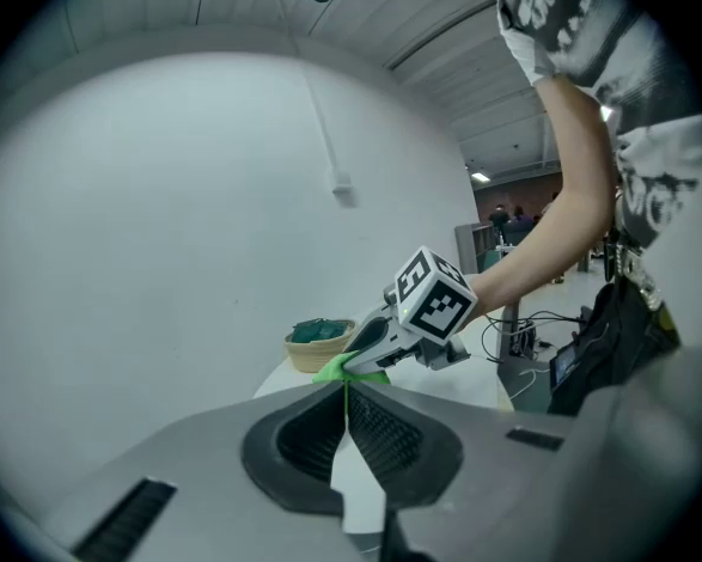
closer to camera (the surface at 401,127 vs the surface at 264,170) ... The surface at 264,170
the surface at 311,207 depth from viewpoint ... 68.4 cm
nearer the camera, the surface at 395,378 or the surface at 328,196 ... The surface at 395,378
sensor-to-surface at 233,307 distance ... 51.8 cm
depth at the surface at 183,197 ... 41.8 cm
